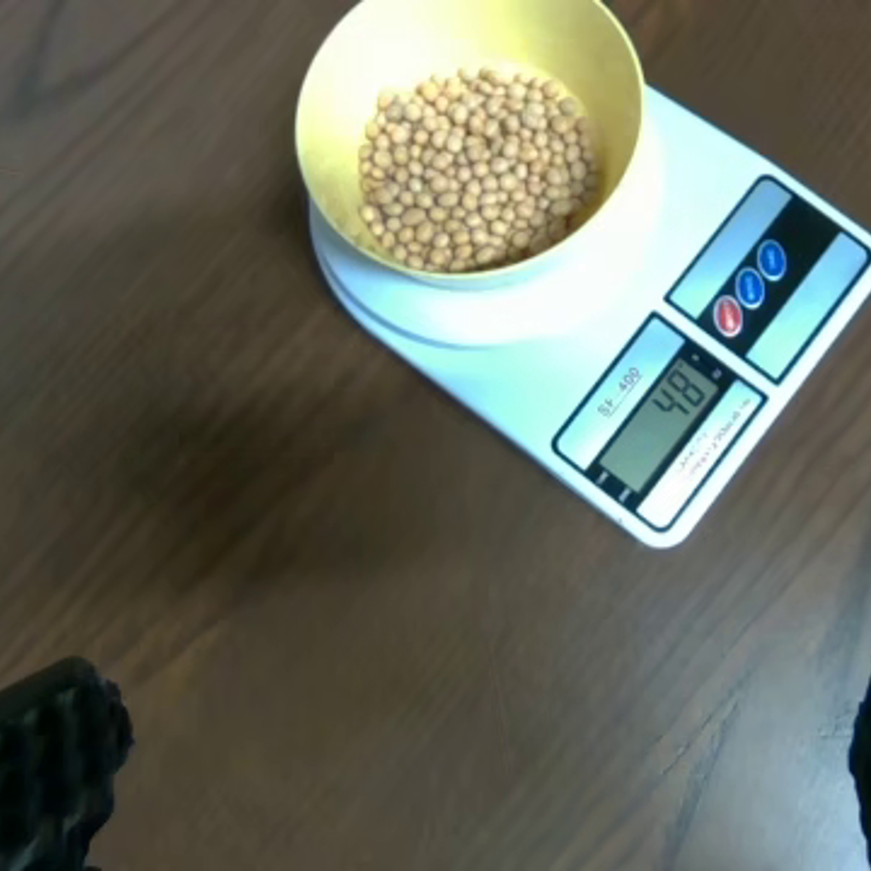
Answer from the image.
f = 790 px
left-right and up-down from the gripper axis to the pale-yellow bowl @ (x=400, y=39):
left 3.5 cm and up 7.6 cm
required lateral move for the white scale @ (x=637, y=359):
right
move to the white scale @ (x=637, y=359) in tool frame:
right 5.6 cm, down 3.5 cm and forward 21.5 cm
